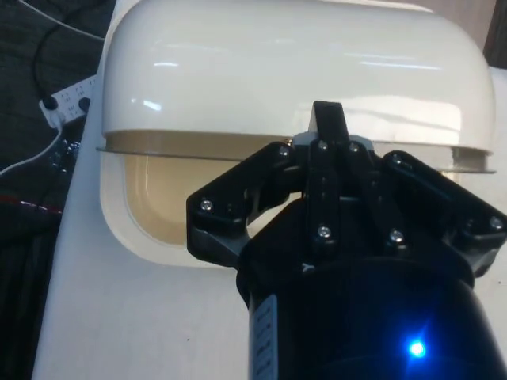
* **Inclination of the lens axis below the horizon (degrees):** 87
